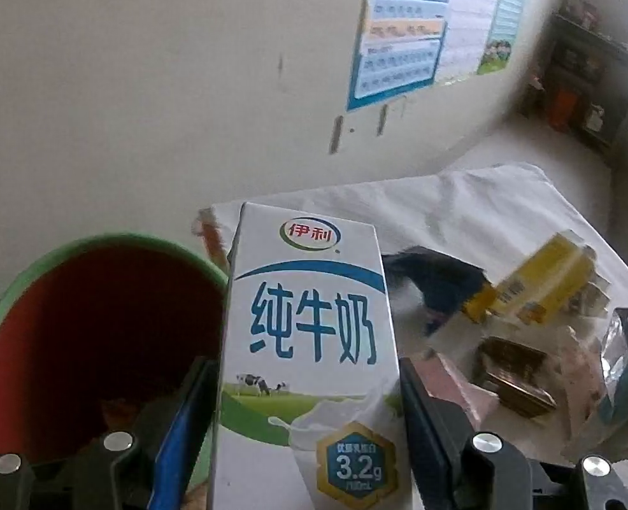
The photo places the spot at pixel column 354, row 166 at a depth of 90.5cm.
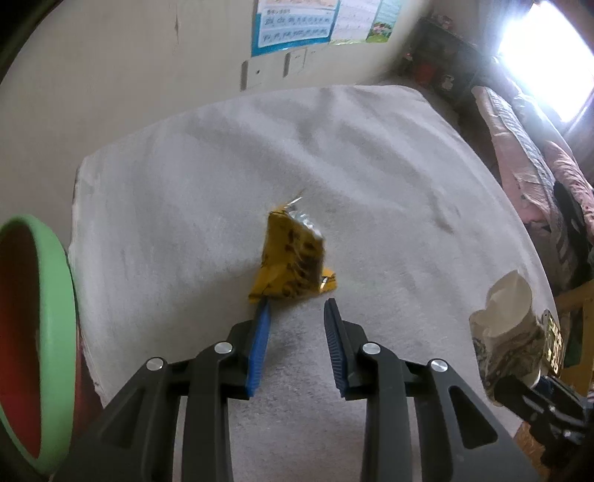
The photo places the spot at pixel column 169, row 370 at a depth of 6.6cm.
